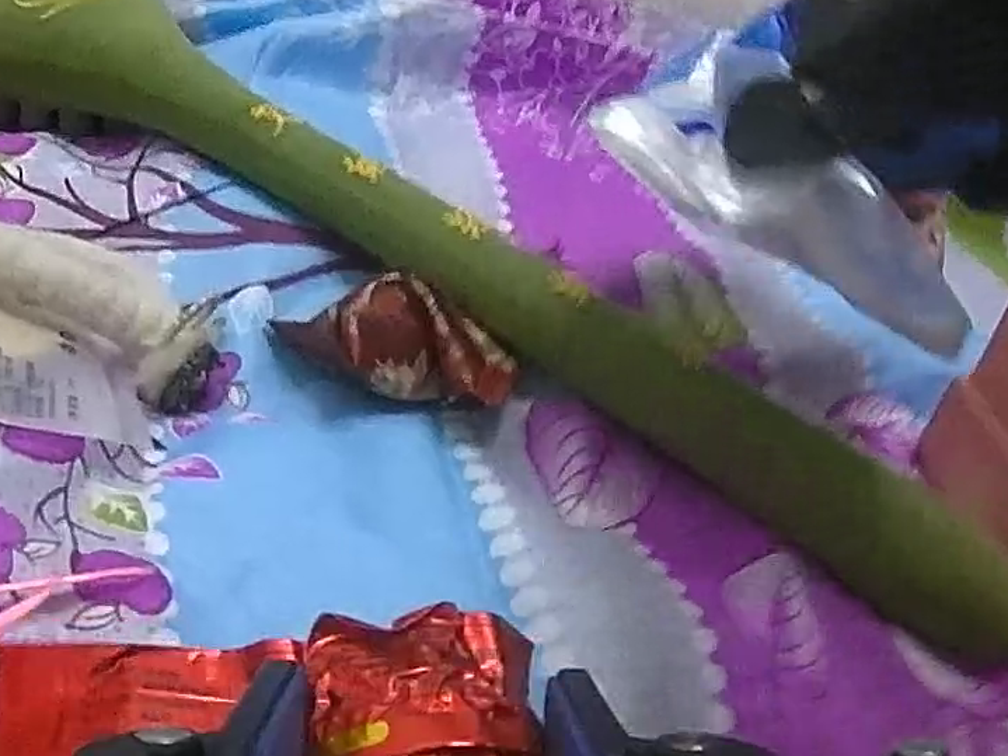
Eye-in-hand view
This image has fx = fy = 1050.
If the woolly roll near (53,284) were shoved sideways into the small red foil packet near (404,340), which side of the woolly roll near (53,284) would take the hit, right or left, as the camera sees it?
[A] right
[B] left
A
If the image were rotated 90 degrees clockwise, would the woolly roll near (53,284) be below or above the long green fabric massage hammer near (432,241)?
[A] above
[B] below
A
